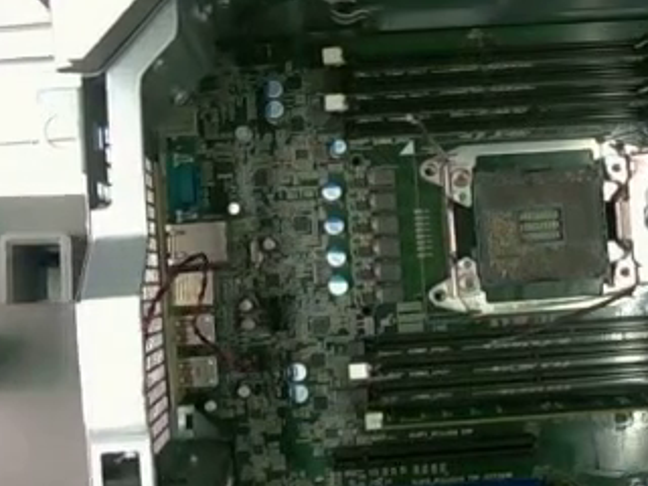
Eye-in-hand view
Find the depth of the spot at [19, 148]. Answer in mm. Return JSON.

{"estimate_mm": 375}

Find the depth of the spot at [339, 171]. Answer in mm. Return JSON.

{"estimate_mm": 359}

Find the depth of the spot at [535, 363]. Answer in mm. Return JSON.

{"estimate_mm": 356}

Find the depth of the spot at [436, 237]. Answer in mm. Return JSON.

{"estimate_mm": 359}

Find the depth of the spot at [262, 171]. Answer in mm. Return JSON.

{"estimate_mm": 358}

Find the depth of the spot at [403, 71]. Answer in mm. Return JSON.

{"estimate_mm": 360}

